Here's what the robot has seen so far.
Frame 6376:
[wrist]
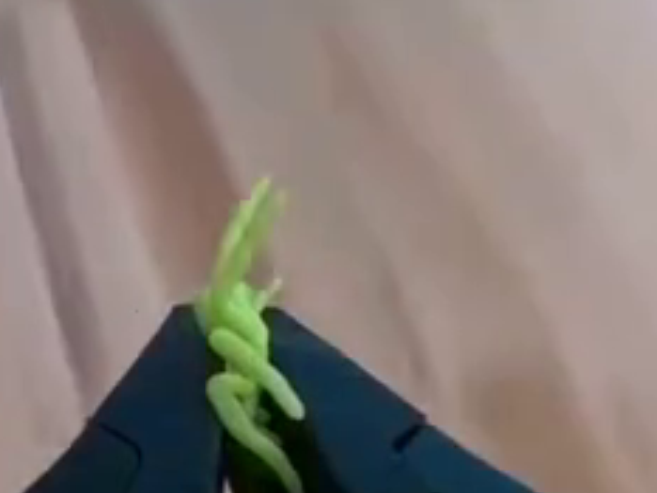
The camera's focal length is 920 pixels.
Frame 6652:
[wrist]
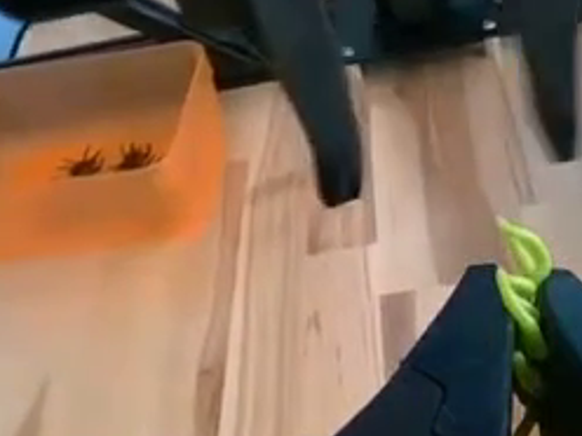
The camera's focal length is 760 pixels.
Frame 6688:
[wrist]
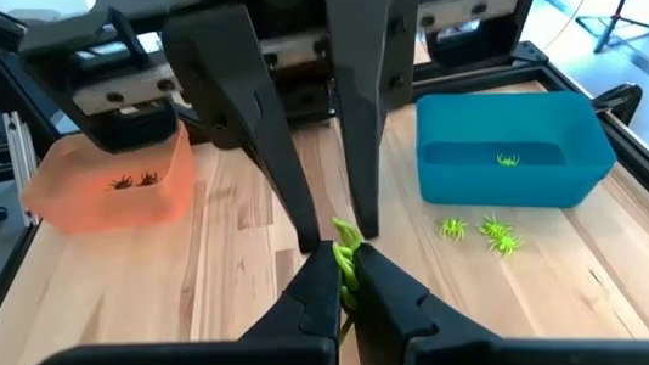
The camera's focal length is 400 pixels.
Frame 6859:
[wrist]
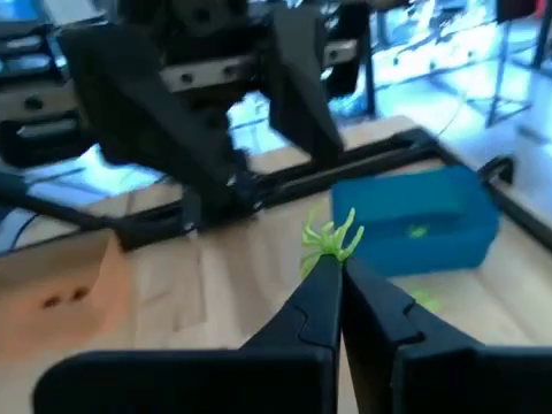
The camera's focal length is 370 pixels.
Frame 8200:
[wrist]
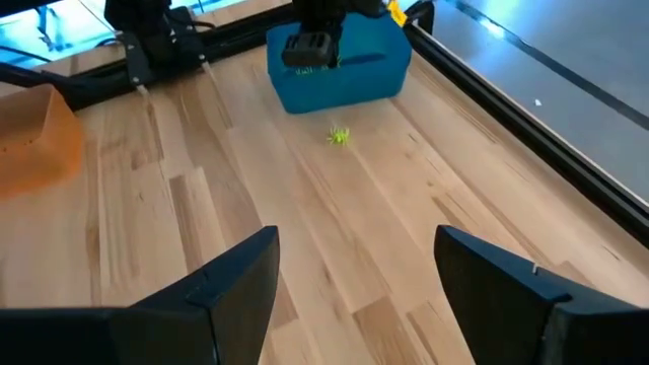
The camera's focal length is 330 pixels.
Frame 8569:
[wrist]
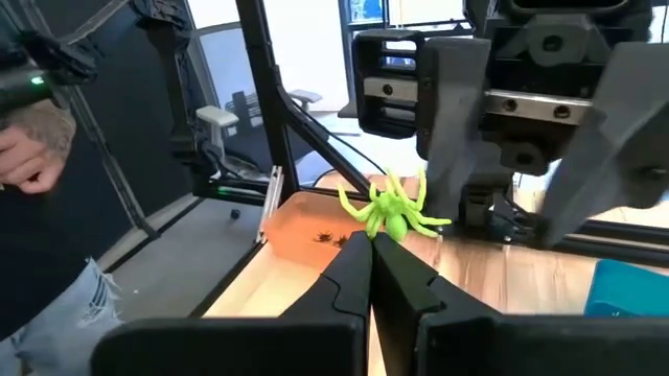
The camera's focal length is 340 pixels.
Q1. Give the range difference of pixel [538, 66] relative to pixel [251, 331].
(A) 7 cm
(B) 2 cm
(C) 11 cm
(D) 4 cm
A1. (C) 11 cm

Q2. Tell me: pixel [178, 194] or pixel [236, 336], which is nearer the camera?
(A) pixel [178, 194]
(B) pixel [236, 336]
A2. (B) pixel [236, 336]

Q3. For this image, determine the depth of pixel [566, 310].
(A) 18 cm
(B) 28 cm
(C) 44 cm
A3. (C) 44 cm

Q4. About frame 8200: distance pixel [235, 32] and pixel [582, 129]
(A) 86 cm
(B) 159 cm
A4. (B) 159 cm

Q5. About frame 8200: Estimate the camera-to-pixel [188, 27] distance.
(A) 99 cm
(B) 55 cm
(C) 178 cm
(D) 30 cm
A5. (B) 55 cm

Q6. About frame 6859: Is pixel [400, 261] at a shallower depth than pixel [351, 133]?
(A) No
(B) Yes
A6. (B) Yes

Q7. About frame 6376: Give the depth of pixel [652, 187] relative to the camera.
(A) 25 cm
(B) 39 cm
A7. (B) 39 cm

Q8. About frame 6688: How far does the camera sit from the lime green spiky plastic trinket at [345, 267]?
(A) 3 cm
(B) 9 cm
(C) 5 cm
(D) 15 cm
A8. (B) 9 cm

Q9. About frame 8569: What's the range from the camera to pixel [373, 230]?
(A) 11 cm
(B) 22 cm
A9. (A) 11 cm

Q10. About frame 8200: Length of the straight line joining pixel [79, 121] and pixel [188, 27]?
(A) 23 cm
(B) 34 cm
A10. (A) 23 cm

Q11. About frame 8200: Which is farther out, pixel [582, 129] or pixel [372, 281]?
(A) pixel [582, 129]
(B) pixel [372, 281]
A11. (A) pixel [582, 129]

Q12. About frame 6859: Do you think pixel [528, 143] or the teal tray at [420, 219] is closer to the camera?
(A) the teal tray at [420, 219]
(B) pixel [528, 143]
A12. (A) the teal tray at [420, 219]

